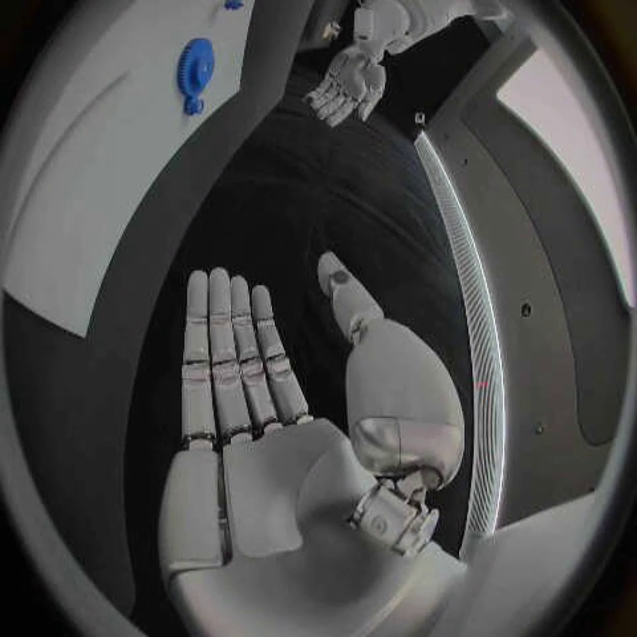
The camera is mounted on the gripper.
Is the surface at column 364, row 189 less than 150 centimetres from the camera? yes
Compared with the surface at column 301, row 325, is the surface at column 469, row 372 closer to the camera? no
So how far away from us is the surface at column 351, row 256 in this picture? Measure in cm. The surface at column 351, row 256 is at a depth of 74.7 centimetres.
